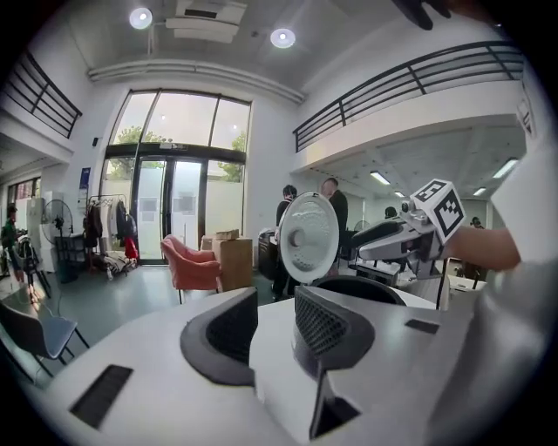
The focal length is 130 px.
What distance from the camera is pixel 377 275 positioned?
5.015ft

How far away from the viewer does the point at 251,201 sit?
299.3cm

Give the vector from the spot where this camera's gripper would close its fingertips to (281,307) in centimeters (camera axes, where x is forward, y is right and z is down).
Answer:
(43.4, 2.4, 33.8)

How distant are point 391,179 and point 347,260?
3.13 metres

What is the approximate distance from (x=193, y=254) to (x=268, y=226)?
73.62 inches

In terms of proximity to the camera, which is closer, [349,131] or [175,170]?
[349,131]

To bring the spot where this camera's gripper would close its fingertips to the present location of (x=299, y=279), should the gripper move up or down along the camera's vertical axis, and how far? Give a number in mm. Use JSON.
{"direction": "down", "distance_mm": 94}

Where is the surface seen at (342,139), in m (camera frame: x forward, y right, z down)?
(1.950, 1.202, -1.478)

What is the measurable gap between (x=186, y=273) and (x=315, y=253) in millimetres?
1471

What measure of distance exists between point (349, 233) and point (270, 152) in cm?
349.7

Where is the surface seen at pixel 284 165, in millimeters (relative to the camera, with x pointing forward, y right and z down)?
(3317, 276, -1519)

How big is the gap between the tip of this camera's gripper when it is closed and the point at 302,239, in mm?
250

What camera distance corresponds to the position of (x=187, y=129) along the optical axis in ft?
7.74

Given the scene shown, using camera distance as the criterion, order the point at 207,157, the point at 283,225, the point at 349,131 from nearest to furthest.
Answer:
the point at 283,225, the point at 349,131, the point at 207,157

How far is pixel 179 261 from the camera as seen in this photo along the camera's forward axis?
3.946 feet

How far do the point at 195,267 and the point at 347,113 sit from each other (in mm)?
3577

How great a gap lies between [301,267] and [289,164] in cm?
351.0

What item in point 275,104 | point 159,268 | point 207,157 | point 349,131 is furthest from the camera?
point 275,104

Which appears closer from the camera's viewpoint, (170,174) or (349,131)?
(349,131)

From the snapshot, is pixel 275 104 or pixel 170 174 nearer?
pixel 170 174

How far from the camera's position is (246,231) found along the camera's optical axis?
9.758ft

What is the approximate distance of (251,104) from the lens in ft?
9.49

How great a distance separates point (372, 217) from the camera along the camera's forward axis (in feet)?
16.83

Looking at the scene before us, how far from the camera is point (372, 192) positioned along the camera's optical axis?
507.5 centimetres

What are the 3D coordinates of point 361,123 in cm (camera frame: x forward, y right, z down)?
(158.0, 139.7, -160.6)

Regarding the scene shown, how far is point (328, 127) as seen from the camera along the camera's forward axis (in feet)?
7.71

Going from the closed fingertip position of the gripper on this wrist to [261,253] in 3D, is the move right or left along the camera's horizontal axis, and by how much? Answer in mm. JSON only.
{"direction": "left", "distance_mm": 251}
